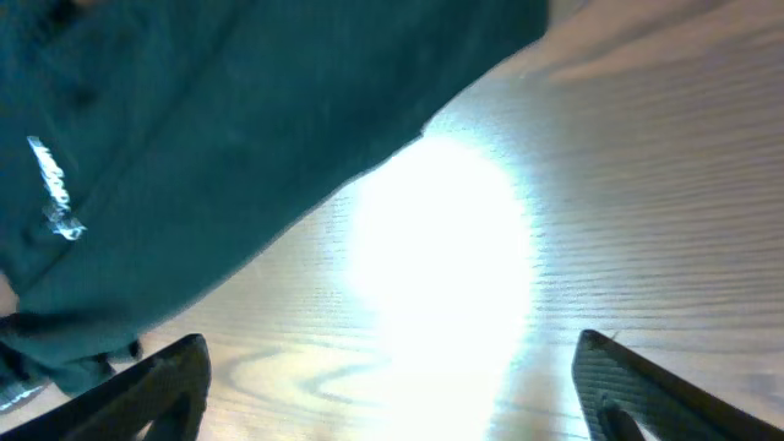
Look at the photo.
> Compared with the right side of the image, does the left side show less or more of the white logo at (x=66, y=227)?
More.
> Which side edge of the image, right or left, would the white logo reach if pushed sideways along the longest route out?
Right.
